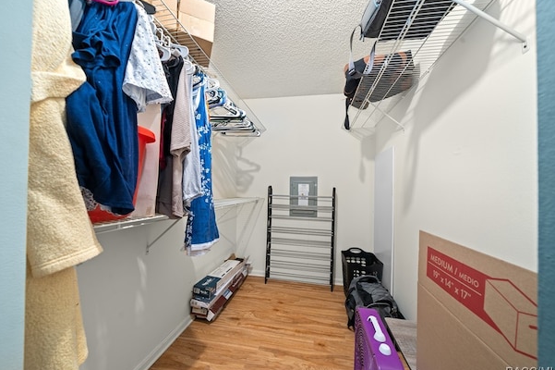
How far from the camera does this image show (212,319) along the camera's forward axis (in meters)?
1.55

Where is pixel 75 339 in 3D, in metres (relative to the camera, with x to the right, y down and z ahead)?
(-0.44, 0.34, 0.43)

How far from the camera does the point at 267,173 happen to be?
2422 mm

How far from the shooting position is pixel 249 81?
6.77 feet

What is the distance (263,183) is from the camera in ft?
7.98

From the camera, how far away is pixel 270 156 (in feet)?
7.90

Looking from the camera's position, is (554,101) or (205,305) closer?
(554,101)

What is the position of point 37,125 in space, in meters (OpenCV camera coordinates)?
(-0.44, -0.11, 0.36)

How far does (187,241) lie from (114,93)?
0.66 meters

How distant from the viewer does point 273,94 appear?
2326 millimetres

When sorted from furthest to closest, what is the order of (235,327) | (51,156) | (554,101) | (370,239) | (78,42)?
1. (370,239)
2. (235,327)
3. (78,42)
4. (51,156)
5. (554,101)

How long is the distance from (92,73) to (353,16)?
1.45 meters

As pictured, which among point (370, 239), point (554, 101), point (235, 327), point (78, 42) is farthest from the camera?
point (370, 239)

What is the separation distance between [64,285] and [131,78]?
20.6 inches

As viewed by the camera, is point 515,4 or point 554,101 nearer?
point 554,101

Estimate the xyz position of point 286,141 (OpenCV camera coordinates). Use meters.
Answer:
(0.12, -0.52, 2.36)

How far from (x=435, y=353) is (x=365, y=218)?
1.58m

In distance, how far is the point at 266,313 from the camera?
165cm

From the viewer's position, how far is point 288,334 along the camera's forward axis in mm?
1420

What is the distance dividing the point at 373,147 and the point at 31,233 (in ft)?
7.90

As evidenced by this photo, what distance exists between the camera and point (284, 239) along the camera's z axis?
2328 millimetres

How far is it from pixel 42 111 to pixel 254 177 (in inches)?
82.6

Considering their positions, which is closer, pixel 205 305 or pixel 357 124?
pixel 205 305
